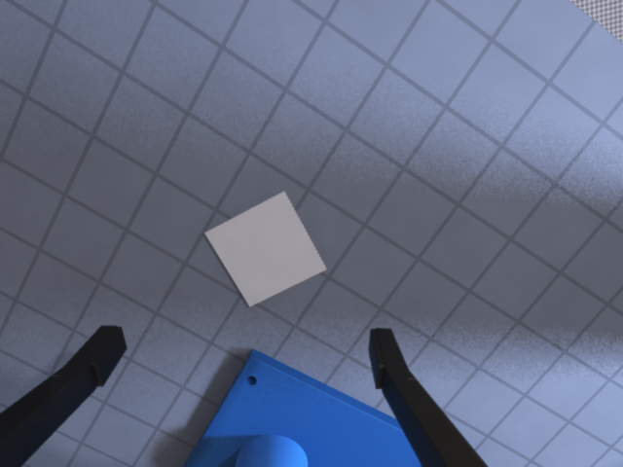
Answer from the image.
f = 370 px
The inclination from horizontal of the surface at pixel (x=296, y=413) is 0°.
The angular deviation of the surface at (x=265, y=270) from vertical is 90°.
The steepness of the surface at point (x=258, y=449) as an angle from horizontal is 90°.
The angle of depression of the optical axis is 75°.
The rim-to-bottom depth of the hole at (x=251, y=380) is 6 mm.
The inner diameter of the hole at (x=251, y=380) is 7 mm.
